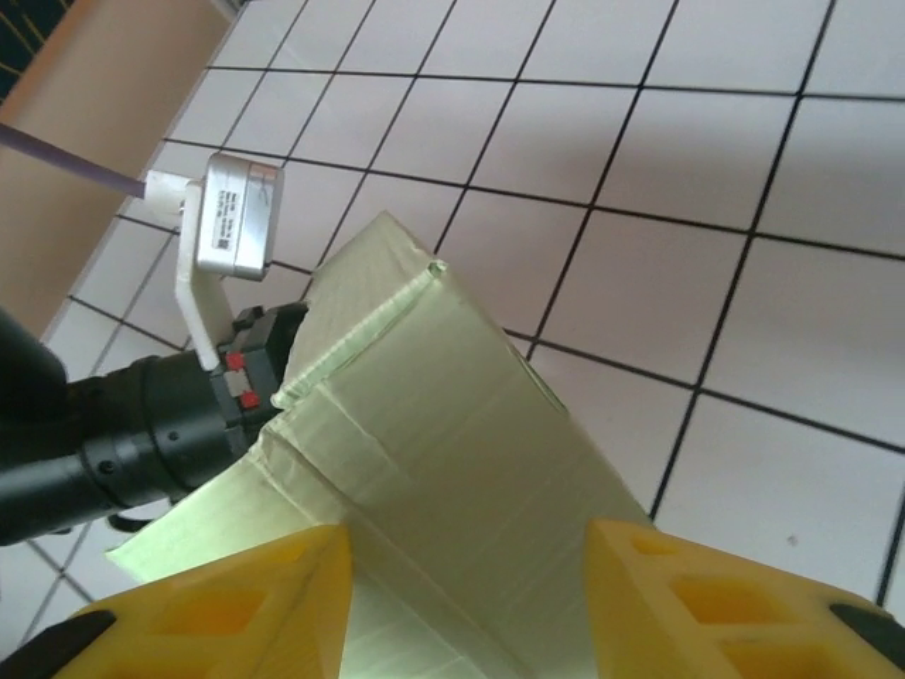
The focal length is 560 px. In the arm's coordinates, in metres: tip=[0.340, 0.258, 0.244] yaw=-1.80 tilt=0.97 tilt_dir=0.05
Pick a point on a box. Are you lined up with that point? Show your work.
Box: at (453, 453)
Spot straight below the gripper: (476, 554)
Error right in the picture ≈ 0.000 m
Error up in the picture ≈ 0.016 m
Picture right, in the arm's axes = (cos(yaw), sin(yaw)) = (cos(-1.80), sin(-1.80)) = (-0.227, -0.974)
Picture up, in the arm's axes = (-sin(yaw), cos(yaw)) = (0.974, -0.227)
Move = error right × picture right + error up × picture up = 0.000 × (-0.227, -0.974) + 0.016 × (0.974, -0.227) = (0.016, -0.004) m
Goal = tip + move = (0.340, 0.258) + (0.016, -0.004) = (0.356, 0.254) m
Distance to move = √(0.016² + (-0.004)²) = 0.016 m
Lined up (within 0.02 m)? 0.016 < 0.02, so yes
